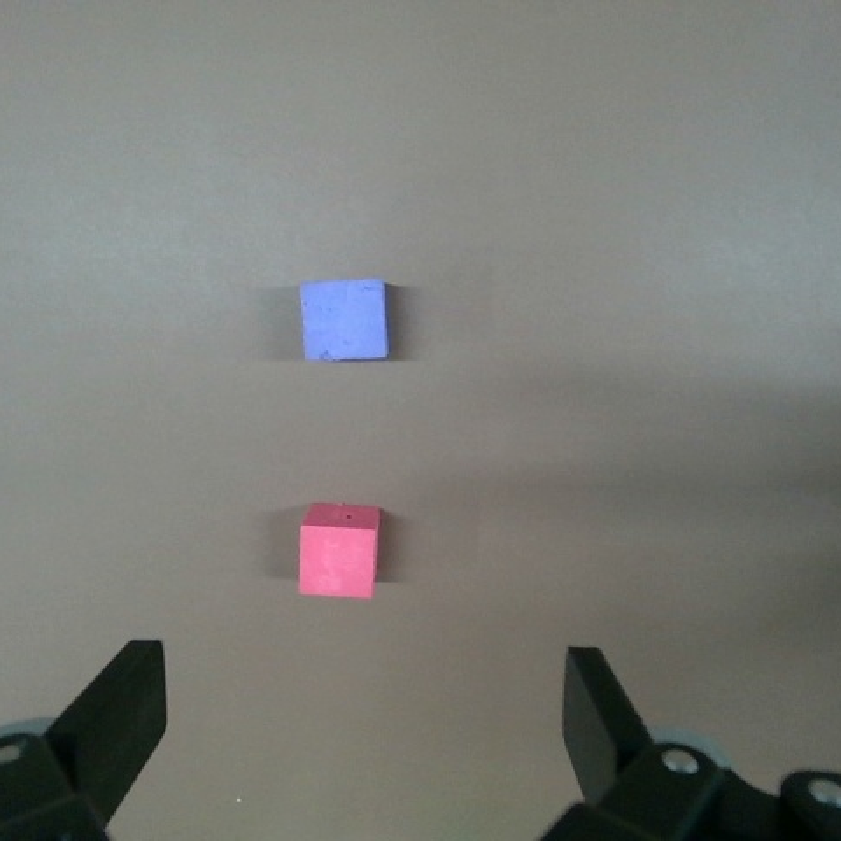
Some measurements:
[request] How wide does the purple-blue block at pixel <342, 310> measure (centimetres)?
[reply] About 6.1 cm across.
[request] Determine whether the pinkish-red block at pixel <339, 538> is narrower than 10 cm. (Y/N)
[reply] Y
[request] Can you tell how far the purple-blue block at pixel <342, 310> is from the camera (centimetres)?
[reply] About 50.7 cm from the camera.
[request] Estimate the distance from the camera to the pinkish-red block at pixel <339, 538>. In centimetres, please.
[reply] It's 53.8 cm away.
